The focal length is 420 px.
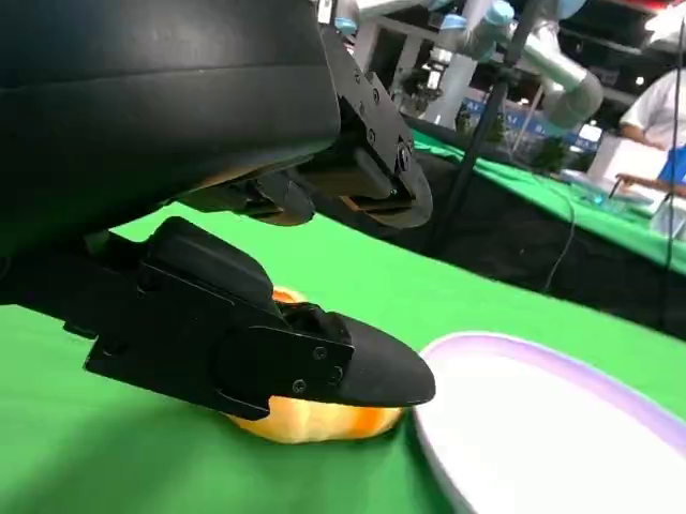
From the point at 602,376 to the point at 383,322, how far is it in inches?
6.01

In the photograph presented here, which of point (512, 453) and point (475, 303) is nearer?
point (512, 453)

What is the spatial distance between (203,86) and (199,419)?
15.8 centimetres

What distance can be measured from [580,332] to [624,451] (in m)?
0.19

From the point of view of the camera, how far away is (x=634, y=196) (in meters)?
1.21

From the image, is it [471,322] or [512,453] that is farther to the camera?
[471,322]

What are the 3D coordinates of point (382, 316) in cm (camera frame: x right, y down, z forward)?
(2.5, 4.4, 32.4)

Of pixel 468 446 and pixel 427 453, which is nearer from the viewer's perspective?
pixel 427 453

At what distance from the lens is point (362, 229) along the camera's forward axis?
0.87 meters

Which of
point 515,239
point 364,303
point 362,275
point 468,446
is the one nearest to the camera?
point 468,446

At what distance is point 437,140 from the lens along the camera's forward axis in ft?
3.08

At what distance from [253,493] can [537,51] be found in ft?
4.88

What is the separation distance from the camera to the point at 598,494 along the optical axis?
205 mm

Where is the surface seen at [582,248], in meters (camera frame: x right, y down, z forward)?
(0.441, -0.018, 0.792)

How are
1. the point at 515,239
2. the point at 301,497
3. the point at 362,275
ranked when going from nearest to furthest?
the point at 301,497
the point at 362,275
the point at 515,239

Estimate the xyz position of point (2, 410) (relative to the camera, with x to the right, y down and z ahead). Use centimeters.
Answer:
(-12.9, 5.7, 15.6)

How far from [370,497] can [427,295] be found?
0.788 feet

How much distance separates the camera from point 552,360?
28.8cm

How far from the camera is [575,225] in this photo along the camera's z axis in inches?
30.88

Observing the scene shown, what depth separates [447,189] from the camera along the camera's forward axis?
32.23 inches

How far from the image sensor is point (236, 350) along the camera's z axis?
0.09 m

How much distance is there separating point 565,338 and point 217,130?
16.06 inches

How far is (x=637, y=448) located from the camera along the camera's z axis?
248mm
